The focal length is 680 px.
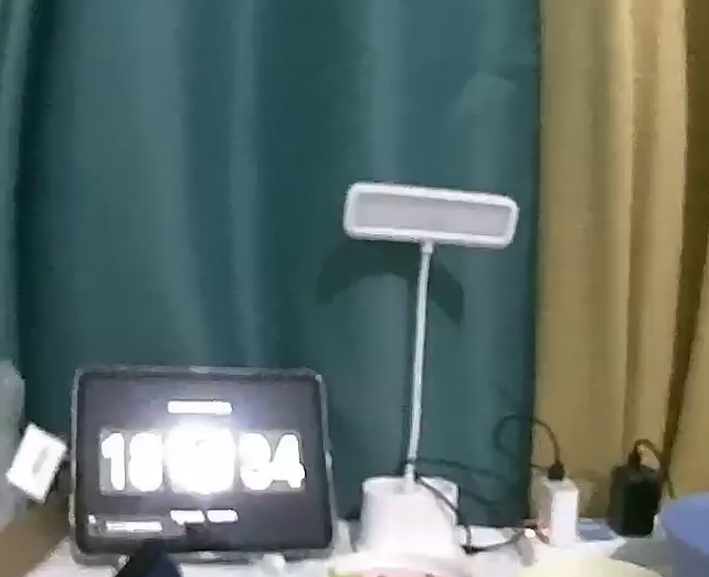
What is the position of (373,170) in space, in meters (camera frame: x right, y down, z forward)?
(0.017, -0.114, 0.648)

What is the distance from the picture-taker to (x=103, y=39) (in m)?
0.64

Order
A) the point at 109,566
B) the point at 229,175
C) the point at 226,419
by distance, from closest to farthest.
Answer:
1. the point at 109,566
2. the point at 226,419
3. the point at 229,175

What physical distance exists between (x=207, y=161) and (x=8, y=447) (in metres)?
0.34

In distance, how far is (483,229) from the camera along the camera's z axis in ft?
1.99

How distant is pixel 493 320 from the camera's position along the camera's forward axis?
28.13 inches

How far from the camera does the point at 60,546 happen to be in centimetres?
57.8

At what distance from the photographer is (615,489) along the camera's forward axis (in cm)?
62.5

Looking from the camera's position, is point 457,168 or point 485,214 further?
point 457,168

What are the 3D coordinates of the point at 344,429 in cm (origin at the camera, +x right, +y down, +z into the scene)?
(-1.2, 14.2, 67.9)

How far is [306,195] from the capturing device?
0.68 metres

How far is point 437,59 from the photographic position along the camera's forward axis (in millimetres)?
670

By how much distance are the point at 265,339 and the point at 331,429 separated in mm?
121

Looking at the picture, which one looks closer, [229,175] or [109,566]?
[109,566]

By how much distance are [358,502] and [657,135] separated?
1.614 feet

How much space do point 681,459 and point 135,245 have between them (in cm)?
61.7

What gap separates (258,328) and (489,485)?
0.991 feet

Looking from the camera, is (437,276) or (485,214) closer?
(485,214)

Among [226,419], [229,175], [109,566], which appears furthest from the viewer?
[229,175]

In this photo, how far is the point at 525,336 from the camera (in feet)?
2.32

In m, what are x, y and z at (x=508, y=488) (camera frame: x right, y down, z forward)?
(0.167, 0.218, 0.708)

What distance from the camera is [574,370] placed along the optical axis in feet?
2.15

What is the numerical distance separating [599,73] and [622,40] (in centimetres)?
4.0
